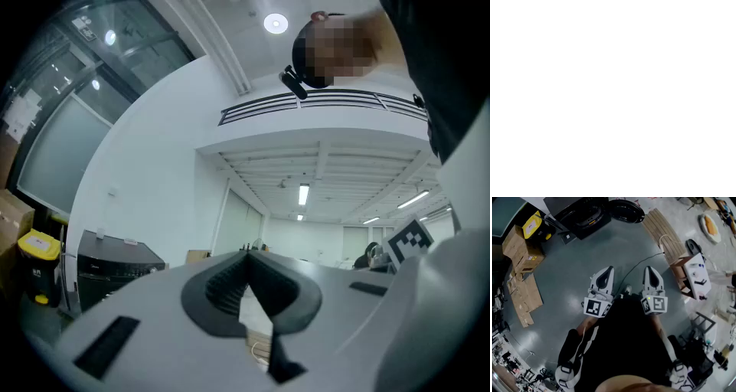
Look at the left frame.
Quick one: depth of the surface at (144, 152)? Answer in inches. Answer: I'd estimate 42.7 in.
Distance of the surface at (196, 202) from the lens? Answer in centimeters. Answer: It's 193.5 cm away.
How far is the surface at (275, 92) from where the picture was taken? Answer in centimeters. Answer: The camera is 217.0 cm from the surface at (275, 92).
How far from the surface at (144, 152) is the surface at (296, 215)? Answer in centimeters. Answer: roughly 568.8 cm
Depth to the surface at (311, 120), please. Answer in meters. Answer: Estimated at 1.077 m.
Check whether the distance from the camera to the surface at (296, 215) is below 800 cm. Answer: yes
